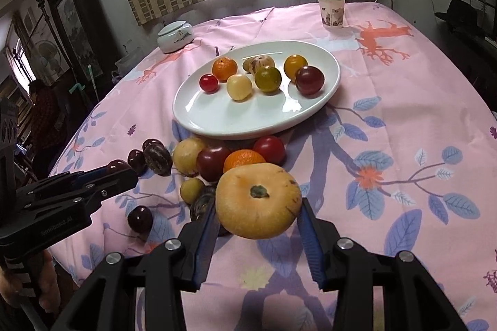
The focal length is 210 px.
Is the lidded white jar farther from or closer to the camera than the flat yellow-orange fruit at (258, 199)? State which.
Farther

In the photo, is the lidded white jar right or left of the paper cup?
Left

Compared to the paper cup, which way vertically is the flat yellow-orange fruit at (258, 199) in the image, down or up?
Down

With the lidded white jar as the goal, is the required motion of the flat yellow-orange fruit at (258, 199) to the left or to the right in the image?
Left

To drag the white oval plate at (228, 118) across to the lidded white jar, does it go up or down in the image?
Up

